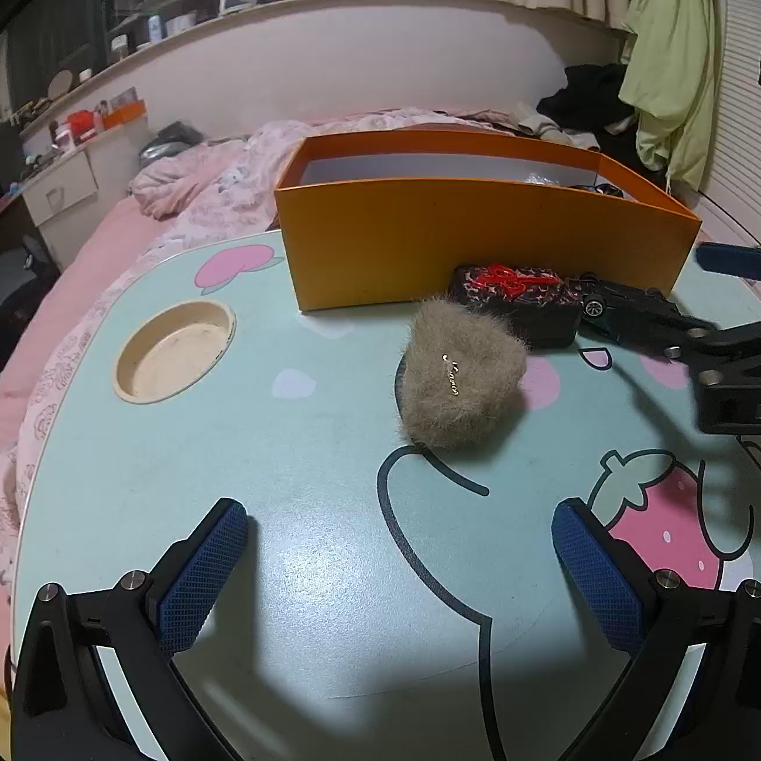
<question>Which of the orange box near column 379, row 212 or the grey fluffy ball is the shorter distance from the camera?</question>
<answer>grey fluffy ball</answer>
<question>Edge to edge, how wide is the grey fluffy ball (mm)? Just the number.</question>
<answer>38</answer>
